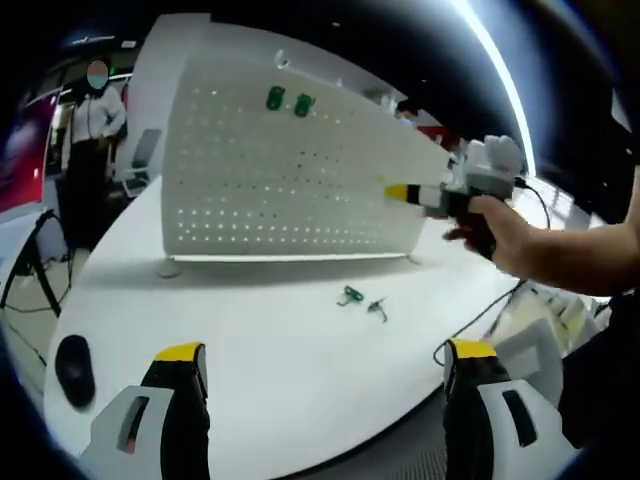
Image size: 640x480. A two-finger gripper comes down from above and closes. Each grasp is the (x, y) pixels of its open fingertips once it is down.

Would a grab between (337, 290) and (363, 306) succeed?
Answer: No

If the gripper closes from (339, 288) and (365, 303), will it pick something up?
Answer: Yes

